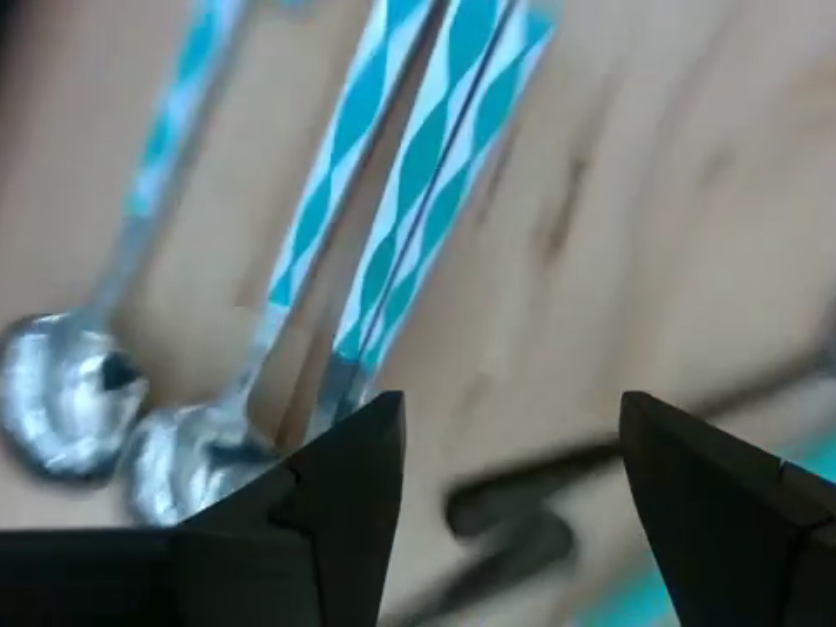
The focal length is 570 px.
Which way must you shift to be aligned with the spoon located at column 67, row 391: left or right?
left
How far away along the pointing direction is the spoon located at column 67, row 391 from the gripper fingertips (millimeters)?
27
